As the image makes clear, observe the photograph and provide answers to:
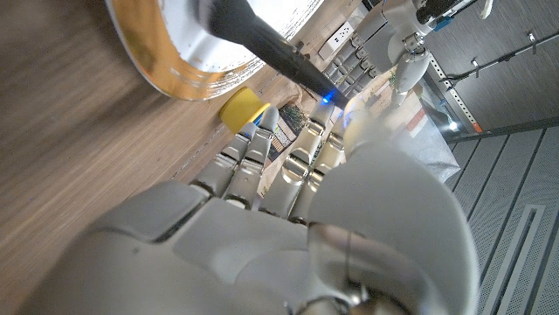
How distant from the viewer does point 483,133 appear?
72.83 inches

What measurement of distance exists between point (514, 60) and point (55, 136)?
2.32 m

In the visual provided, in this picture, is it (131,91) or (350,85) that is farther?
(350,85)

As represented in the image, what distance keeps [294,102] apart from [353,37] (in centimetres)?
41.9

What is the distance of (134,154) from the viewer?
18.5 centimetres

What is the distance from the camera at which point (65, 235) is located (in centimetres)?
19.6

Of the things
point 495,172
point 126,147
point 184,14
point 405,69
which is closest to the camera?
point 184,14

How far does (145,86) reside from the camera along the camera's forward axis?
0.13 metres

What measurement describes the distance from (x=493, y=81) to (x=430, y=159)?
1.28 metres

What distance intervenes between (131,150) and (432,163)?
117.3 cm

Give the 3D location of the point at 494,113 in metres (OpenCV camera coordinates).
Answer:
(1.847, -0.411, 1.691)

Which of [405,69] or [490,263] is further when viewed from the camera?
[490,263]

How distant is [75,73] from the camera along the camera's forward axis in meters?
0.09

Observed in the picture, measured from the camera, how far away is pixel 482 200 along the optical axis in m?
1.50

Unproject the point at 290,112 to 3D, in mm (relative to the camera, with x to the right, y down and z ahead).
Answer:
(28, -183, 739)

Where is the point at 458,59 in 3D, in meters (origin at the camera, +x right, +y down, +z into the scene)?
(1.454, -0.807, 1.609)

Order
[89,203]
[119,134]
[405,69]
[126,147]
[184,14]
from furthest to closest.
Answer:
[405,69] → [89,203] → [126,147] → [119,134] → [184,14]

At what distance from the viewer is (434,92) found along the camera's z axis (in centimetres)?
189.1

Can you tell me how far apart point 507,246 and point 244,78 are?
1864mm

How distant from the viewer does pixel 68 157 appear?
0.392ft

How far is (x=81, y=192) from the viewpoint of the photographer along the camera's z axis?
16.1 centimetres

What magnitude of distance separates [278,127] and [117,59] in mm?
633

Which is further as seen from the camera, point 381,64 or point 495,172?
point 495,172
